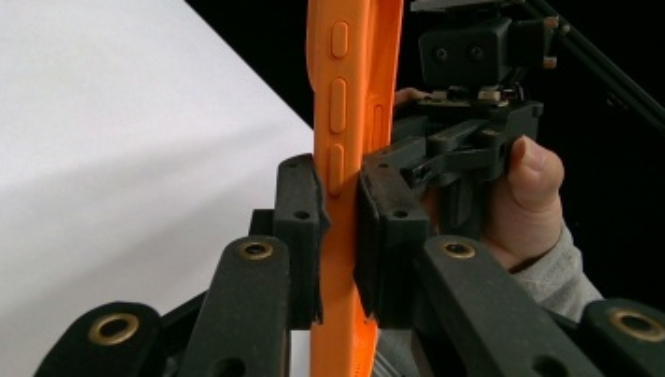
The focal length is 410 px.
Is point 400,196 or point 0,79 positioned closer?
point 400,196

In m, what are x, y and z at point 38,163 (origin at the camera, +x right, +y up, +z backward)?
(-0.177, 0.015, -0.232)

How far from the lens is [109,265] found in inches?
8.71

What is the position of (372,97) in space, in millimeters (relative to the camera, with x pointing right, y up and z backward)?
(15, 34, -154)

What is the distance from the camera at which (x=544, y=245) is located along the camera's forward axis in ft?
0.853

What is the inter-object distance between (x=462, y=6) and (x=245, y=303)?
0.706ft

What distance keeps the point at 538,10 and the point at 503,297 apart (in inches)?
44.94

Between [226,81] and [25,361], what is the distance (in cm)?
38.1

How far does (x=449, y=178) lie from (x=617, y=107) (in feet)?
3.329

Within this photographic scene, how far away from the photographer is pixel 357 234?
10.4 cm

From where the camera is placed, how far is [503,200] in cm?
24.0

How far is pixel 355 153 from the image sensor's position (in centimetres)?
10.2

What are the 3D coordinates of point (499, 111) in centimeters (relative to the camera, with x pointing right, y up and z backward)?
(8.4, 3.9, -20.9)

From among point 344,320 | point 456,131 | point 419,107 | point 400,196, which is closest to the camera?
point 400,196

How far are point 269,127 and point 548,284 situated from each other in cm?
33.1

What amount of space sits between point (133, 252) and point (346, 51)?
203 millimetres

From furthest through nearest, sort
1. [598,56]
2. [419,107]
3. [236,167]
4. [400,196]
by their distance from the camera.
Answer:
[598,56]
[236,167]
[419,107]
[400,196]

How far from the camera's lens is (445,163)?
0.173 meters

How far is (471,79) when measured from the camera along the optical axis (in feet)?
0.741

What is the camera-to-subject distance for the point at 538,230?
0.250 meters

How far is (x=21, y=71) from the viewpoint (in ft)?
0.887

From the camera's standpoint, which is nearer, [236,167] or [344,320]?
[344,320]

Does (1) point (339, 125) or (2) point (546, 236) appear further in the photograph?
(2) point (546, 236)
